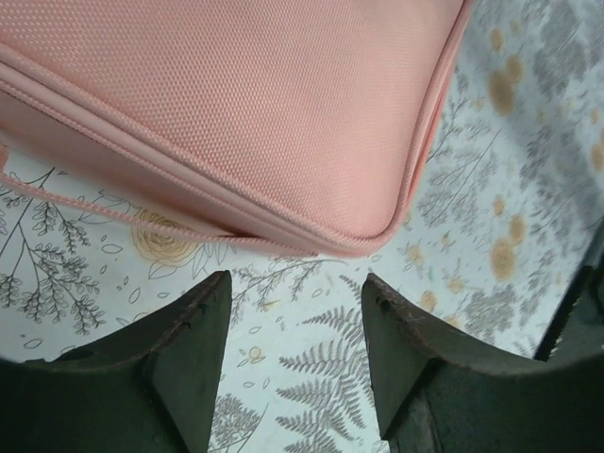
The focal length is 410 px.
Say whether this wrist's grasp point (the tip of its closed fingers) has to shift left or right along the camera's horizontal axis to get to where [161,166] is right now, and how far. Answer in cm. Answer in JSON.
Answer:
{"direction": "left", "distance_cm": 5.0}

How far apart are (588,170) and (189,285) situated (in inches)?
20.63

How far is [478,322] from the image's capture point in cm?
37.4

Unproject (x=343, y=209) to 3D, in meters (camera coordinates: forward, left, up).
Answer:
(0.197, -0.020, 0.008)

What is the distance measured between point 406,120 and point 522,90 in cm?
29.8

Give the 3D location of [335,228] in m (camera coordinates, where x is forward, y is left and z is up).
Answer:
(0.194, -0.016, -0.001)

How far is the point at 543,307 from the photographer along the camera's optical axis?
1.430 ft

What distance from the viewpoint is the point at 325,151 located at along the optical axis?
7.40 inches

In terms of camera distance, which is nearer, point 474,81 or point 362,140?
point 362,140

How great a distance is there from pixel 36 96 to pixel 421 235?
0.283 metres

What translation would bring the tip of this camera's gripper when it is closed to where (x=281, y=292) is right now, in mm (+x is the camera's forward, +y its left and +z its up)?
(116, 10, -23)

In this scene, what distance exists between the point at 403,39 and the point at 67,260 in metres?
0.208

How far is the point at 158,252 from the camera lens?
0.738 feet

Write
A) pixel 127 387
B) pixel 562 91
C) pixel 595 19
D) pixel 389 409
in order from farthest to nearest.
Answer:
pixel 595 19
pixel 562 91
pixel 389 409
pixel 127 387

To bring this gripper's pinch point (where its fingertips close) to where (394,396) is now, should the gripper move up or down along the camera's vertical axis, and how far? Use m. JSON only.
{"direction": "down", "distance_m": 0.022}

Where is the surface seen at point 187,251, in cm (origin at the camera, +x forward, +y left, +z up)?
(23.4, 6.6, -1.5)

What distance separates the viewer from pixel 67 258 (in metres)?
0.201

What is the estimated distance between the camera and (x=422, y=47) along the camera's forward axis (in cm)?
22.5

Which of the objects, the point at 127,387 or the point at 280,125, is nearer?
the point at 127,387

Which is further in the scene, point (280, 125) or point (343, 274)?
point (343, 274)

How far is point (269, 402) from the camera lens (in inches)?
10.05

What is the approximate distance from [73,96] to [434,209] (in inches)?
11.36

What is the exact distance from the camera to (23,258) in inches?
7.52

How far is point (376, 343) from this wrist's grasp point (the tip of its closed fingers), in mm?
40

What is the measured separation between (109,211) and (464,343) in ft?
0.624

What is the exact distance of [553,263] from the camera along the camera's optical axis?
45.5cm

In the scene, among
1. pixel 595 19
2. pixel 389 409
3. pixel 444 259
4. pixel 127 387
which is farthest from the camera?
pixel 595 19
